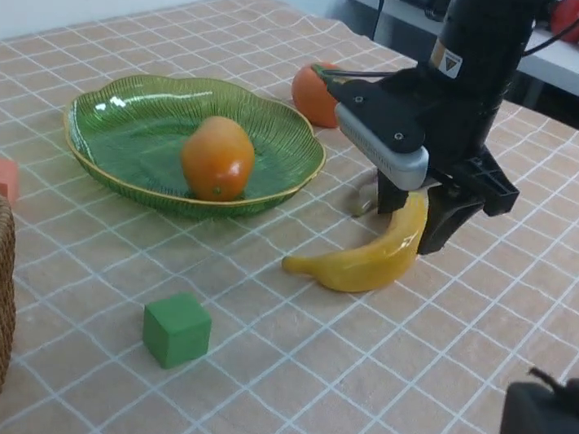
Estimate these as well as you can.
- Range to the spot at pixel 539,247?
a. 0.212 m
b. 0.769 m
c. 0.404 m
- b
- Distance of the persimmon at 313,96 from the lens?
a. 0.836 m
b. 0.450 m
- a
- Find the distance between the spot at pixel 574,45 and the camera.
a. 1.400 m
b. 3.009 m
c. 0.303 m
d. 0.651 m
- a
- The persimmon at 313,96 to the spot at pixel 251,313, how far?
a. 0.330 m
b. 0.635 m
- a
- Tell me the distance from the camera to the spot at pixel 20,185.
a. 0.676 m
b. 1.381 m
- a
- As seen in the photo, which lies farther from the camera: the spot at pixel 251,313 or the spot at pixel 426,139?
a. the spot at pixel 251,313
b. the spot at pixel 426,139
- a
